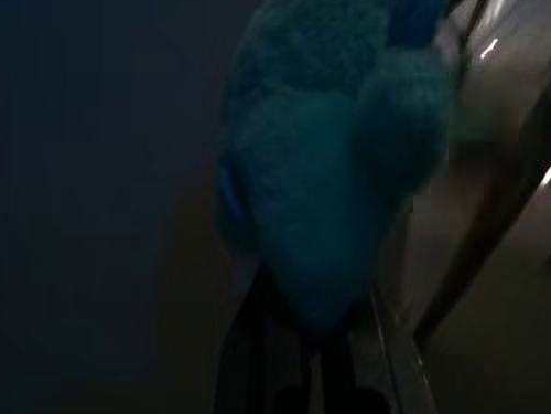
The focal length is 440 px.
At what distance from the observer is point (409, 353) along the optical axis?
74 millimetres

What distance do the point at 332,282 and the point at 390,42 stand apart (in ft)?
0.152

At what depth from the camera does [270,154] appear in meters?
0.081

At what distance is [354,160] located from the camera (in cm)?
7.6

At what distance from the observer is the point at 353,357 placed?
0.072 meters

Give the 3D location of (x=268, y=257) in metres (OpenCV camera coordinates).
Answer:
(-0.001, 0.009, 0.077)

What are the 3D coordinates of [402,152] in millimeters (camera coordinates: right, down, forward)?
(20, -9, 70)

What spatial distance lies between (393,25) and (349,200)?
0.036 metres

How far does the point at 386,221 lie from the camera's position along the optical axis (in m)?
0.077

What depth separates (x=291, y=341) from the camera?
0.240ft

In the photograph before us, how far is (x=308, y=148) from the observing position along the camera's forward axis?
77mm

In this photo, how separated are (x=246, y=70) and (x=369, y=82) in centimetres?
3.1

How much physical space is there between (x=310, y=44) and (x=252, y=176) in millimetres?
29

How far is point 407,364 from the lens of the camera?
7.2 centimetres

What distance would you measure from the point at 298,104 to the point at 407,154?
0.98 inches

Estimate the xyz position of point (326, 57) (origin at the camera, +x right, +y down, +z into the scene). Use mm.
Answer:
(10, -29, 85)

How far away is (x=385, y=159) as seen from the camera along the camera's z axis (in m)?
0.072
